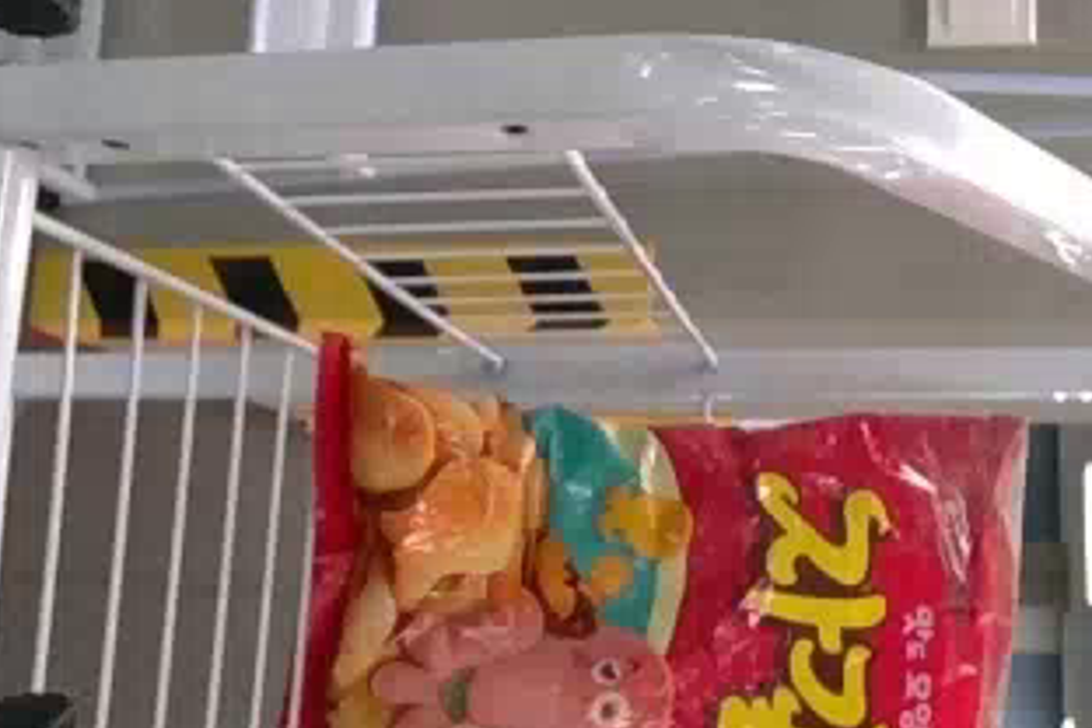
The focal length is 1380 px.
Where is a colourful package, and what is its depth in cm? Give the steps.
Pixel: (701, 638)
Opposite edges: (304, 655), (995, 712)
Apparent span = √((995 − 304)² + (712 − 655)²) = 693 px
True span ≈ 20.3 cm
Distance = focal length × true span ÷ apparent span = 1380 × 20.3 ÷ 693 = 40.4 cm
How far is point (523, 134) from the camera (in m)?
0.23
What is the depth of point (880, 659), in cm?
39.5
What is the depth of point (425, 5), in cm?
169.4
